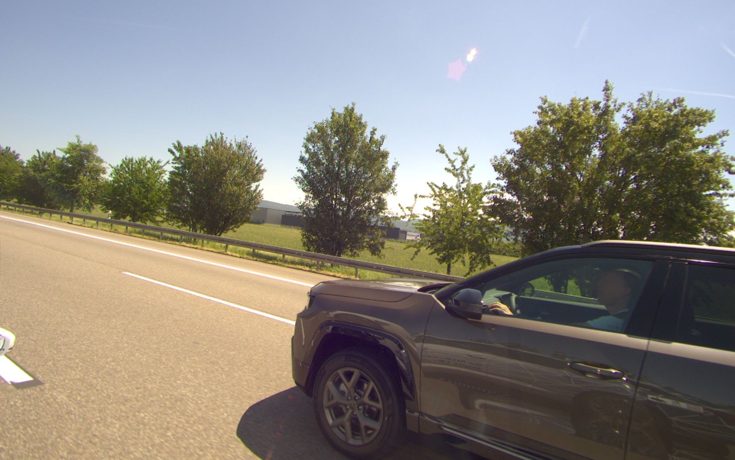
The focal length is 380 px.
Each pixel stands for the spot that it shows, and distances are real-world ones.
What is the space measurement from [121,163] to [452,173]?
31235 mm

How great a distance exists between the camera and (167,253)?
1532cm

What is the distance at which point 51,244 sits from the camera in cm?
1316

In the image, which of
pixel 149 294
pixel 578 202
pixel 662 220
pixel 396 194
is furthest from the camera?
pixel 396 194

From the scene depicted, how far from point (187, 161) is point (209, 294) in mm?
21651

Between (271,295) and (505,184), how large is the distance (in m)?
13.4

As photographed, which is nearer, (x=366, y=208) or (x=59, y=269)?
(x=59, y=269)

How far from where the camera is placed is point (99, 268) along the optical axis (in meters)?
9.33

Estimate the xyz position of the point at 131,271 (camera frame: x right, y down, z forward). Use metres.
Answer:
(-6.04, 0.75, 9.58)

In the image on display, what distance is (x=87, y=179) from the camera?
125ft

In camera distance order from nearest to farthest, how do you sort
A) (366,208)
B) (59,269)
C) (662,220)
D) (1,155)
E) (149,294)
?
(149,294) → (59,269) → (662,220) → (366,208) → (1,155)

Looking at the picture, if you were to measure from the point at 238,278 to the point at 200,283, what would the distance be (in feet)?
5.50

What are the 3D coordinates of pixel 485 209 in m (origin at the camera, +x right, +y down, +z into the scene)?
(5.28, -1.37, 17.13)

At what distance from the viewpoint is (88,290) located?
681 centimetres

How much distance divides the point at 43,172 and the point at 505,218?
48865 millimetres

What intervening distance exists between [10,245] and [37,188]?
39003 mm

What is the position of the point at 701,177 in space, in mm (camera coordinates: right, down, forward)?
(11745, -2136, 13367)

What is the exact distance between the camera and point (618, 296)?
2056mm

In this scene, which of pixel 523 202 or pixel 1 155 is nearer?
pixel 523 202

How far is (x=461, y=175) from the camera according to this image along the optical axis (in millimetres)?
18660

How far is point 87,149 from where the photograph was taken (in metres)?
37.8

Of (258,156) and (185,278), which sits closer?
(185,278)

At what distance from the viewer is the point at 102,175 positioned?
4122cm
